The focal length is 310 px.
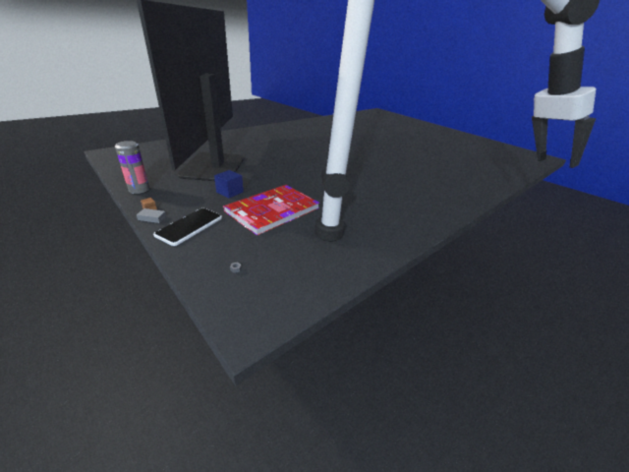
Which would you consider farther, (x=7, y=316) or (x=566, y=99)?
(x=7, y=316)

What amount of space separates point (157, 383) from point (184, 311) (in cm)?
36.2

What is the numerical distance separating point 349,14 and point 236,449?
4.008 ft

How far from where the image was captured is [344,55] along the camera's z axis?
527 millimetres

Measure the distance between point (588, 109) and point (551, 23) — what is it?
0.179 m

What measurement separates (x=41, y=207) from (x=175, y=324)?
1.581 m

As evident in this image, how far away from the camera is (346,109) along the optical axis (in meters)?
0.569

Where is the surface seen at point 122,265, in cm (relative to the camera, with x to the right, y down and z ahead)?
(-107.1, 16.2, 171.1)

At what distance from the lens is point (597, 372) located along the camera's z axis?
1339 millimetres

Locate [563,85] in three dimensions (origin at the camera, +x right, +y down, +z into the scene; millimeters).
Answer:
(488, -295, 601)

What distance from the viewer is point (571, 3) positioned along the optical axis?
0.525 metres

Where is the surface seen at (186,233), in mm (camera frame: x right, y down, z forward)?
(-292, -6, 699)

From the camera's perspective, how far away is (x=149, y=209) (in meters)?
0.758

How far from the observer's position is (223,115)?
1.094m

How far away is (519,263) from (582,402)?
92.0 centimetres

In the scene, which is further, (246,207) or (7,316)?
(7,316)

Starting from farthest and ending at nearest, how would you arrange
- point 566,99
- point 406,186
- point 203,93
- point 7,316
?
point 7,316, point 406,186, point 203,93, point 566,99

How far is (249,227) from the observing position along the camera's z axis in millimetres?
744

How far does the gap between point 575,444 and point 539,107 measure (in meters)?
1.189

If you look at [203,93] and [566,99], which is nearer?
[566,99]

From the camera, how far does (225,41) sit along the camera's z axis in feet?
3.461

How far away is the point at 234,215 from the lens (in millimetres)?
777

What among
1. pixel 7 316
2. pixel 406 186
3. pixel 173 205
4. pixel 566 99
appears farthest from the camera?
pixel 7 316
